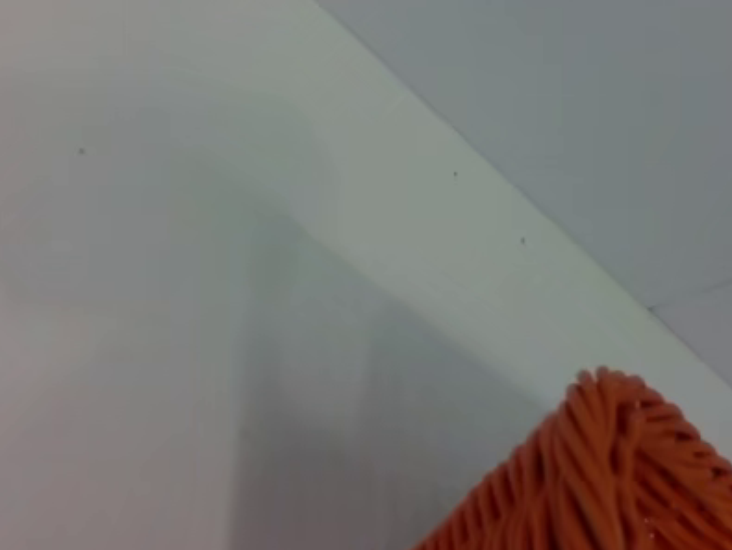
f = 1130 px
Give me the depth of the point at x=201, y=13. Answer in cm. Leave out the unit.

32.8

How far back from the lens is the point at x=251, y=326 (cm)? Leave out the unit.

29.6

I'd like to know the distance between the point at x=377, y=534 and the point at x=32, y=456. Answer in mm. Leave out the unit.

114

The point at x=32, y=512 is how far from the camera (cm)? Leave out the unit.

22.1

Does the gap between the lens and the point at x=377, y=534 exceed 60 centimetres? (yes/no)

No

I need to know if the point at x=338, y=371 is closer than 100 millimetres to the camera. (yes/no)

No

